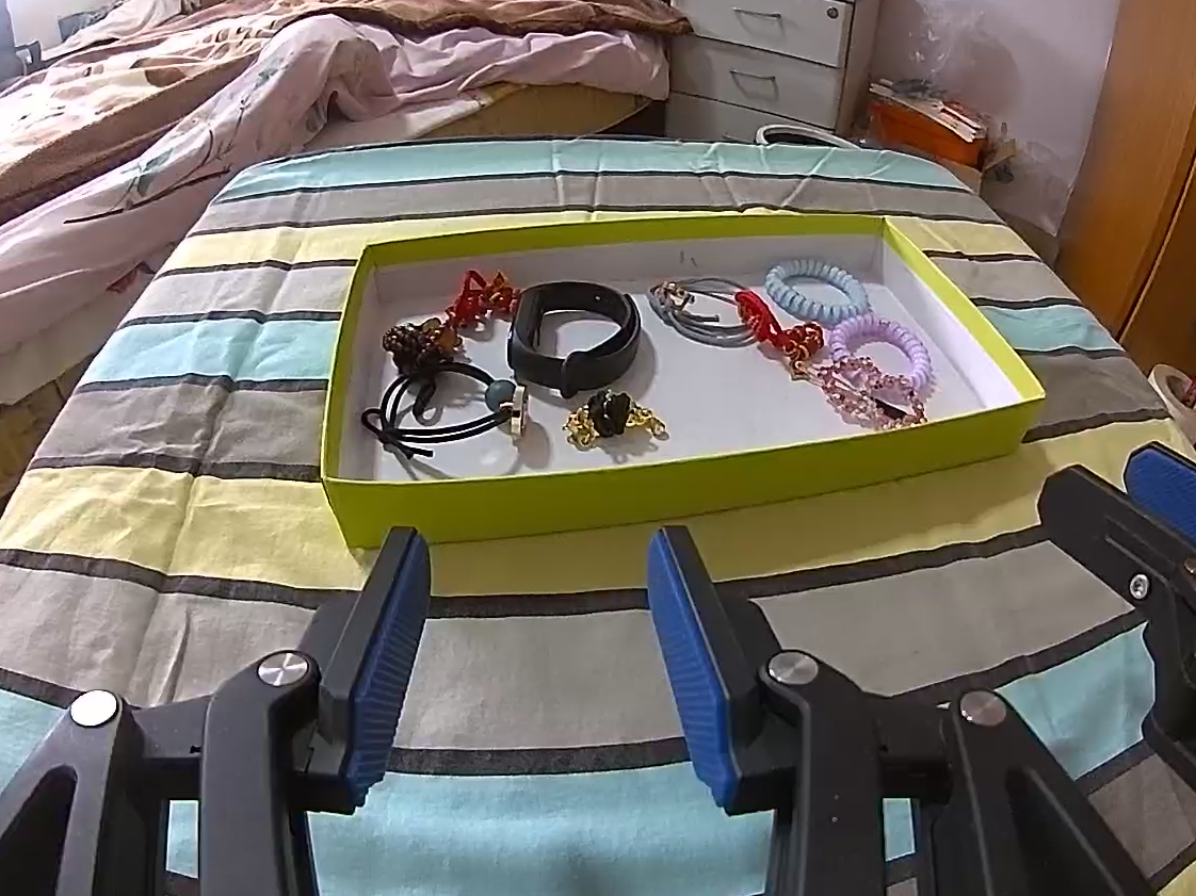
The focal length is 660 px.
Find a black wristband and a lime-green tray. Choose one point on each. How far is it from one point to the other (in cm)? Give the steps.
Black wristband: pixel (595, 365), depth ≈ 25.4 cm
Lime-green tray: pixel (678, 486), depth ≈ 20.4 cm
Offset in the image plane ≈ 4.5 cm
Depth offset = 25.4 - 20.4 = 5.0 cm
Total distance = √(offset in the image plane² + depth offset²) = √(4.5² + 5.0²) = 6.7 cm
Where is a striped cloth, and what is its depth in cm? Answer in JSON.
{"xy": [542, 851], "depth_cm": 13.5}
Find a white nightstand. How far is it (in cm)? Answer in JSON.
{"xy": [773, 48], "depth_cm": 115.3}
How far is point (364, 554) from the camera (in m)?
0.208
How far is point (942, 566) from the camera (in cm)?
19.6
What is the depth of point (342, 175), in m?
0.439
